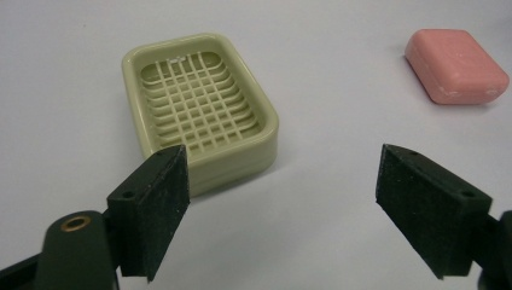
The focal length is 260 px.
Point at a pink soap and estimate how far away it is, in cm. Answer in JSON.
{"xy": [461, 75], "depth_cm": 20.7}
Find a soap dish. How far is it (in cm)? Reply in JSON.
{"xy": [202, 105], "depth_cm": 18.9}
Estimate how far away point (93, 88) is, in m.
0.22
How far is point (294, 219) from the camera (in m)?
0.16
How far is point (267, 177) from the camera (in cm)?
17.7
